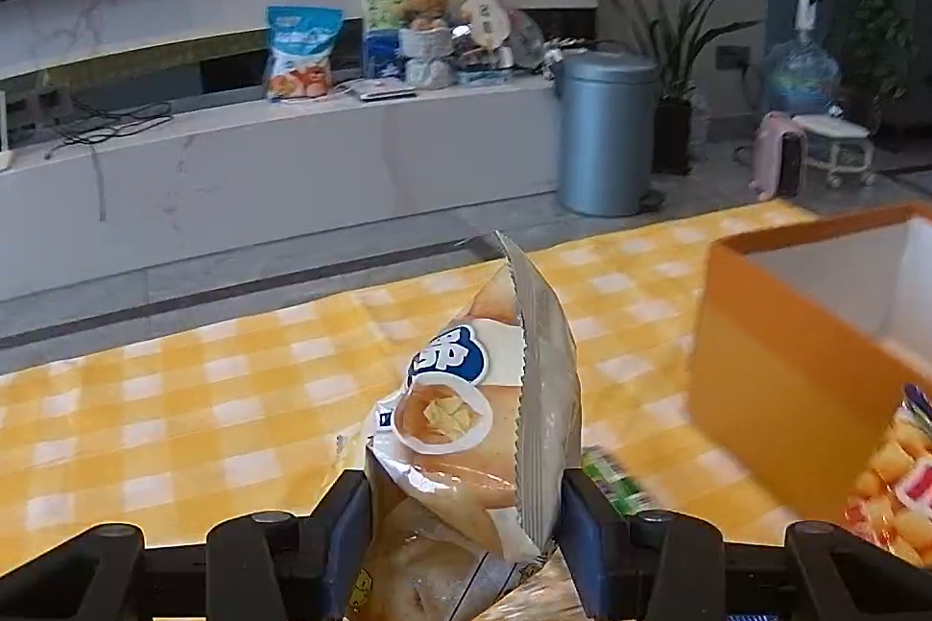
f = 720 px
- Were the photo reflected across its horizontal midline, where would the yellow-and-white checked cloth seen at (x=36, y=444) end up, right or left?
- left
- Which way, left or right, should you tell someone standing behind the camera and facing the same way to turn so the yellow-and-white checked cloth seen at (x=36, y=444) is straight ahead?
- left
